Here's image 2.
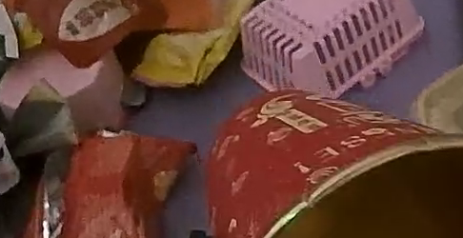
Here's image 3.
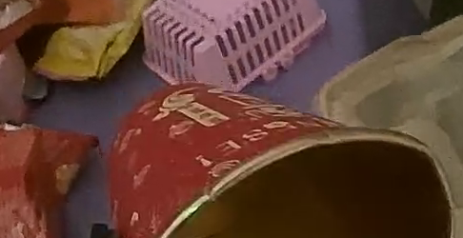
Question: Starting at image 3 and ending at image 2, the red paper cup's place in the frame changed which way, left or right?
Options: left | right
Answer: right

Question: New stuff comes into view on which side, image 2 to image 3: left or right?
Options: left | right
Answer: right

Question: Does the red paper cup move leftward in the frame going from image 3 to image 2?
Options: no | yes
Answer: no

